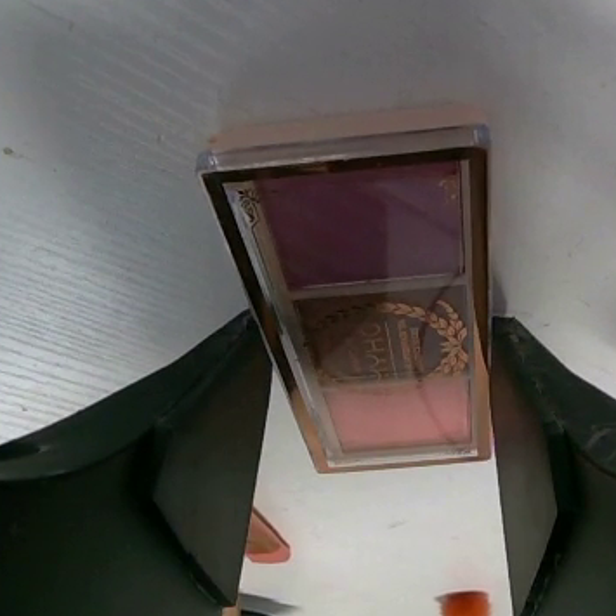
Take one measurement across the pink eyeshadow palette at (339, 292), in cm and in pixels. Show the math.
True span ≈ 4.7 cm
Edge pixels: (250, 300), (489, 281)
Span in the image = √((489 − 250)² + (300 − 281)²) = 240 px
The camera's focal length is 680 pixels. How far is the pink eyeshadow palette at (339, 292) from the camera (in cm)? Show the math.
Distance from the camera = focal length × true span ÷ span in the image = 680 × 4.7 ÷ 240 = 13.3 cm
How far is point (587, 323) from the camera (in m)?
0.16
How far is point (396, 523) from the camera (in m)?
0.23
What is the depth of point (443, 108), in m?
0.11
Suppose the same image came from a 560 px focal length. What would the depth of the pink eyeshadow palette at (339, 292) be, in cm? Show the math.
Distance from the camera = focal length × true span ÷ span in the image = 560 × 4.7 ÷ 240 = 11.0 cm
